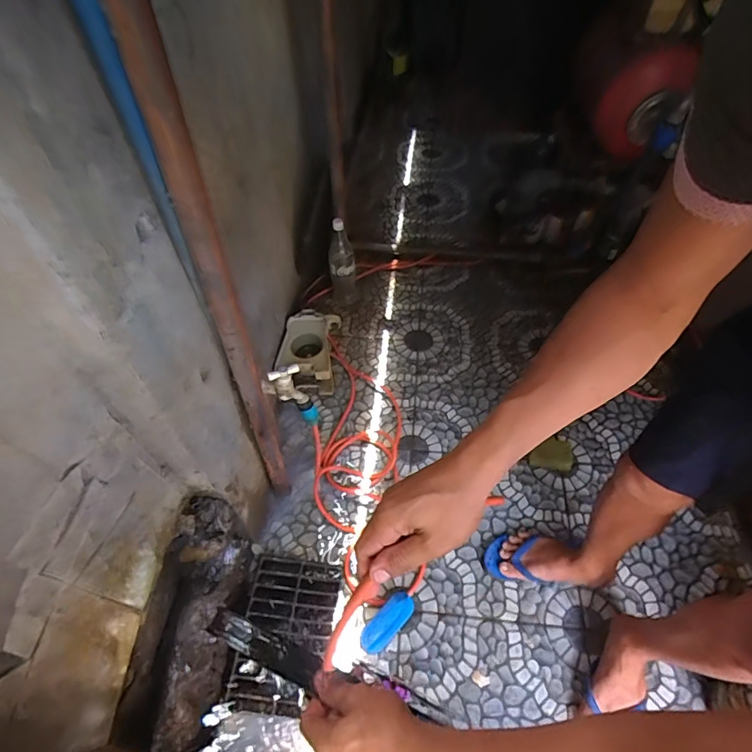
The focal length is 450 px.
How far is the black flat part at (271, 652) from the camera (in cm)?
51.9
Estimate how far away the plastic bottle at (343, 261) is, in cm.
150.1
